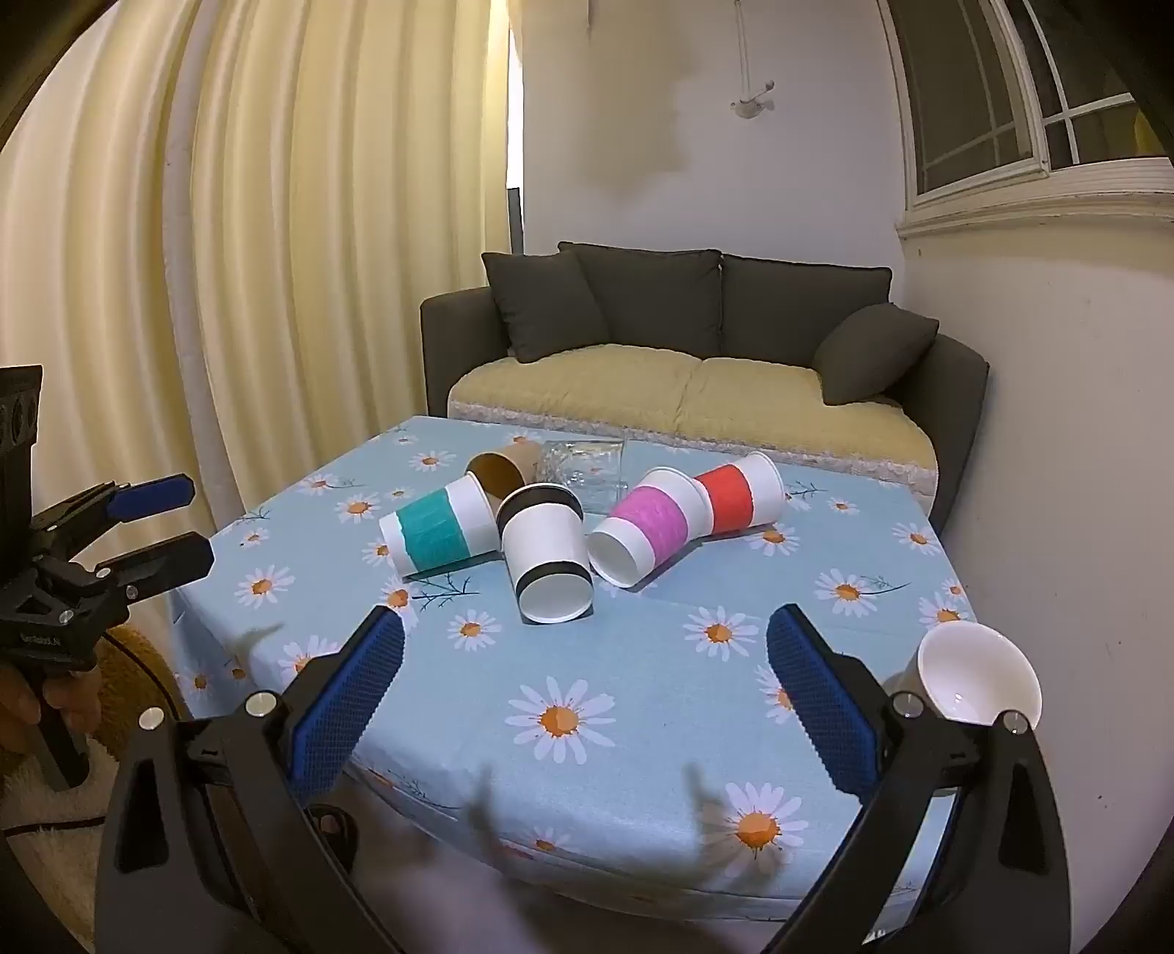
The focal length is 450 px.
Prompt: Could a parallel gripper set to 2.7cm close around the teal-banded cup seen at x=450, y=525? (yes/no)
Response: no

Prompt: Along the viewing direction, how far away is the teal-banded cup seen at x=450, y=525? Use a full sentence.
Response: The z-distance from the camera to the teal-banded cup seen at x=450, y=525 is 35.0cm.

